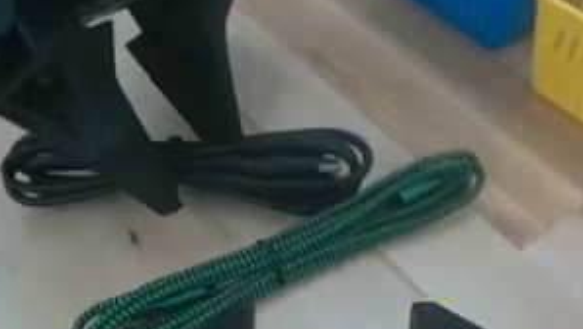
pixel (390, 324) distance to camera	23.5 centimeters.
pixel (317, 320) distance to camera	23.6 centimeters.
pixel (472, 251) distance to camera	25.7 centimeters.
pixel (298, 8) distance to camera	36.6 centimeters.
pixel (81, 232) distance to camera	26.2 centimeters.
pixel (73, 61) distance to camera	21.6 centimeters.
